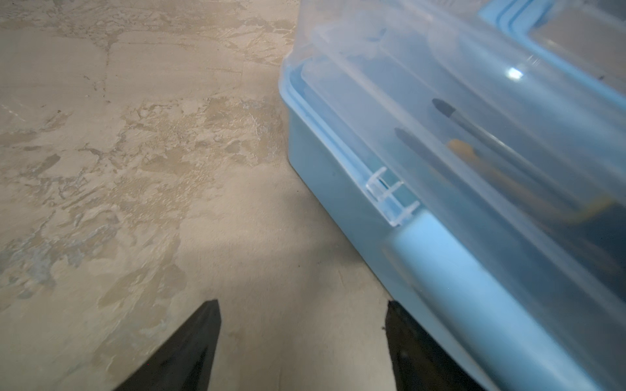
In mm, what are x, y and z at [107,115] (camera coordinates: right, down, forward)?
(-175, -62, 199)

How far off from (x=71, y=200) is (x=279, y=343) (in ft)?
0.577

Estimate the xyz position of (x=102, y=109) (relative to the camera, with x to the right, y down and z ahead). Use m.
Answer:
(-0.183, -0.068, 0.202)

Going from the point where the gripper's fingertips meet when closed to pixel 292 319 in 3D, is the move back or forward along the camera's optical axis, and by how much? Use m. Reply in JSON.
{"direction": "forward", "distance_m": 0.043}

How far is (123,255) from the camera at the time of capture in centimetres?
14.6

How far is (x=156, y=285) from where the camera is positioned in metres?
0.139

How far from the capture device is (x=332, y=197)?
0.150 m

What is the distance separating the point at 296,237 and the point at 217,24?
0.922 feet

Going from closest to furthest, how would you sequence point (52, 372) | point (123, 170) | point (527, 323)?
1. point (527, 323)
2. point (52, 372)
3. point (123, 170)

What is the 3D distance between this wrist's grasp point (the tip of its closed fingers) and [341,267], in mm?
67

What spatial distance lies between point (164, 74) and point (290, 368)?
27.1cm

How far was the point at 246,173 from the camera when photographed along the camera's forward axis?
0.183 metres

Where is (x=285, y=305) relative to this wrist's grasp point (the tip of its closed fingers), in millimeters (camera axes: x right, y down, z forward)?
(-10, 19, 46)

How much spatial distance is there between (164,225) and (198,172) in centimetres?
4.6

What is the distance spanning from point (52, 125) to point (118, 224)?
11.9cm

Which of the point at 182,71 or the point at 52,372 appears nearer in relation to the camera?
the point at 52,372

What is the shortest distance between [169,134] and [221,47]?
13.2 cm

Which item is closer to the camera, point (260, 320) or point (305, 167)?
point (260, 320)

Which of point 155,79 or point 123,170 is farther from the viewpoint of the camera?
point 155,79

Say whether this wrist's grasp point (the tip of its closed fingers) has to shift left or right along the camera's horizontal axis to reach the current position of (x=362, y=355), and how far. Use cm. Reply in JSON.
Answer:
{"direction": "right", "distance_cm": 3.7}

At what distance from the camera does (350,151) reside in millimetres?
102

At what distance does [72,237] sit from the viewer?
0.148 meters

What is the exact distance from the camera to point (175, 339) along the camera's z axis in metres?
0.072

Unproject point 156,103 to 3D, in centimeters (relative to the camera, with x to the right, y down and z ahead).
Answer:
(-13.8, -7.7, 21.1)

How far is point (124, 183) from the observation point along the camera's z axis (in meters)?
0.169

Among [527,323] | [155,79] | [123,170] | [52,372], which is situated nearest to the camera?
[527,323]

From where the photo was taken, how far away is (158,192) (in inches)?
6.64
